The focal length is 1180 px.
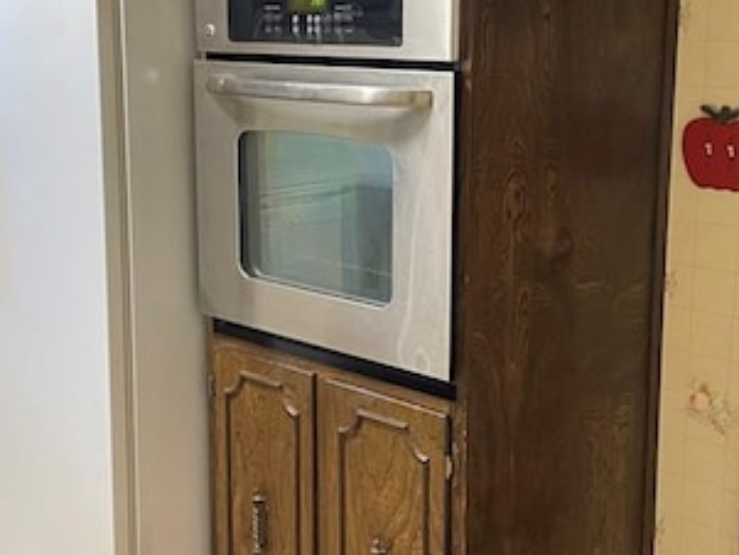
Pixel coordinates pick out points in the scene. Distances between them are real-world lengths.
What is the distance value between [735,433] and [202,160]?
1152 mm

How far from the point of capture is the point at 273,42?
82.3 inches

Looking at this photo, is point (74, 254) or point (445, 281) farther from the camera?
point (74, 254)

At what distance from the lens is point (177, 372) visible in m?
2.38

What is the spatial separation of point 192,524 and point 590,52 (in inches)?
49.5

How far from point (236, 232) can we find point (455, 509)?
669 millimetres

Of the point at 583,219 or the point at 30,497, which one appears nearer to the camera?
the point at 583,219

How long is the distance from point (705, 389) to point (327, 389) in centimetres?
75

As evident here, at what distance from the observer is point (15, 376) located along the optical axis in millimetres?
2528

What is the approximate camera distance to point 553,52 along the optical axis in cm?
195

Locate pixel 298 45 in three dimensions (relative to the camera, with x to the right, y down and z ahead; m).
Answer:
(-0.12, -0.41, 2.05)

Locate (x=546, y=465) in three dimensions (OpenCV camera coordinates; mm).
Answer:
(315, 334, 2110)

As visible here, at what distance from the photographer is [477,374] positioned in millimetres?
1925

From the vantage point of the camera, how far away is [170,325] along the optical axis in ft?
7.71

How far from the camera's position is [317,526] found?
2223 mm

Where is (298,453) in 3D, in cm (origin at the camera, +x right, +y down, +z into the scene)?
(-13, 33, 222)

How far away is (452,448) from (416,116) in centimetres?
55

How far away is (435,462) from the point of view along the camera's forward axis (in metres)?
1.97

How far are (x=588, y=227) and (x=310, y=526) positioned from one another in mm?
764

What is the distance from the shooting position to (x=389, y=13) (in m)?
1.87

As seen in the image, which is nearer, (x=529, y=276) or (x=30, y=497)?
(x=529, y=276)
